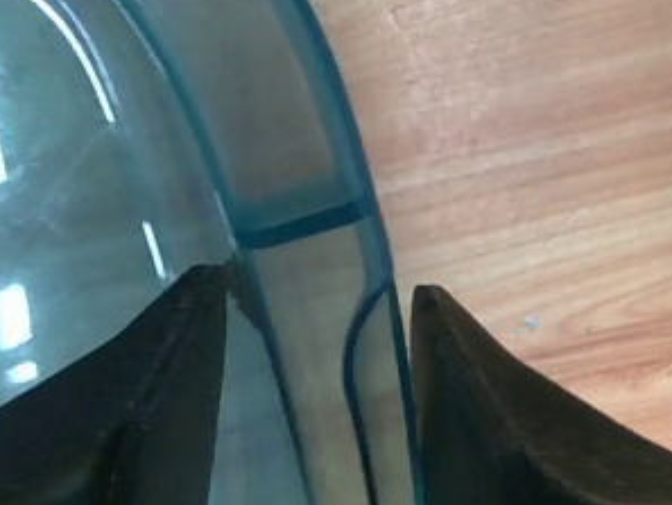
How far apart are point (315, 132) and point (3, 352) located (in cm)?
8.2

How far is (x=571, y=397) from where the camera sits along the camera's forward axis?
3.84 inches

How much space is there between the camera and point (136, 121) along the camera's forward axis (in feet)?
0.568

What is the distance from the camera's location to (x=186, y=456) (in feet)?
0.358

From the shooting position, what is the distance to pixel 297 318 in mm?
195

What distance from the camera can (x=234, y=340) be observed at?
7.68 inches

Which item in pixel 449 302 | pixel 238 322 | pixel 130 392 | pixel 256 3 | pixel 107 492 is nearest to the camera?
pixel 107 492

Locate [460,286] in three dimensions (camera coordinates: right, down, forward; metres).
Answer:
(0.027, 0.007, 0.197)

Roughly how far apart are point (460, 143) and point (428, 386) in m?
0.078

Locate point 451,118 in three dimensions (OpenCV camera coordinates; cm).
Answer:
(2.4, -2.8, 18.2)

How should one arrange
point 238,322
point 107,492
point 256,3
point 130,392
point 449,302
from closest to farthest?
1. point 107,492
2. point 130,392
3. point 449,302
4. point 256,3
5. point 238,322

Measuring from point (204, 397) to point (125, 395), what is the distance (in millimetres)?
31

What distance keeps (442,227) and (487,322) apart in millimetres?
26

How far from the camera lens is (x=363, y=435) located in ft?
0.688

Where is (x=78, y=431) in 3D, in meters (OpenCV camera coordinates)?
(-0.024, 0.017, 0.083)

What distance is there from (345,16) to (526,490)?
121 mm

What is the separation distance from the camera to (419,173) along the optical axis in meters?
0.186

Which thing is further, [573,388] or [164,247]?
[573,388]

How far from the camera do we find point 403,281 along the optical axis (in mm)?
195

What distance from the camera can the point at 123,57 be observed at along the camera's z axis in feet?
0.551

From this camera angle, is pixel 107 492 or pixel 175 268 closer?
pixel 107 492

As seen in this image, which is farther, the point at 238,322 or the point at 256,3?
the point at 238,322

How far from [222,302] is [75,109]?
0.187 feet
